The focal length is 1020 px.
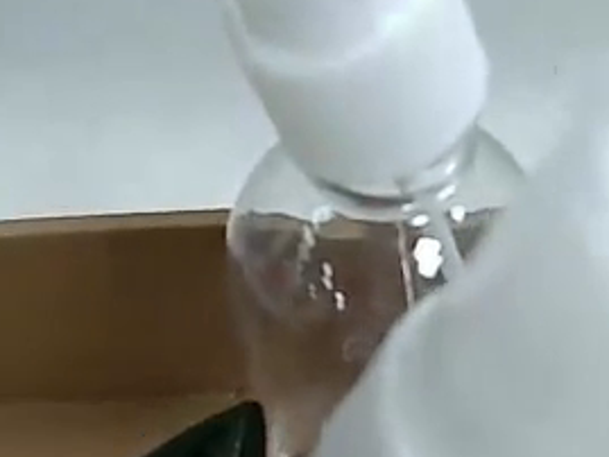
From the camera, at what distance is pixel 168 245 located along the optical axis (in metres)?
0.18

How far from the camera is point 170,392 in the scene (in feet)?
0.72

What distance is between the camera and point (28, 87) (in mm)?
301

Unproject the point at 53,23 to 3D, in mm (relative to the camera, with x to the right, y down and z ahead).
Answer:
(-76, -61, 322)

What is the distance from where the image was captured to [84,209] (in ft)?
0.87

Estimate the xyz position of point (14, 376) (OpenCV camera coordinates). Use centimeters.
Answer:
(-5.9, 3.1, 21.1)

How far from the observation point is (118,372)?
212 millimetres

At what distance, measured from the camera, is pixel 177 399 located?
0.22m

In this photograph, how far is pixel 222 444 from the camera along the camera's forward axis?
4.90 inches

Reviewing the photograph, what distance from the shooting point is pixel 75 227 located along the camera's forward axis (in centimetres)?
17.7

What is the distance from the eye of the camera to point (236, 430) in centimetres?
12.8

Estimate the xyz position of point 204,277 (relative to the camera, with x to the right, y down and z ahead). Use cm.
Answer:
(-1.8, 0.9, 18.9)
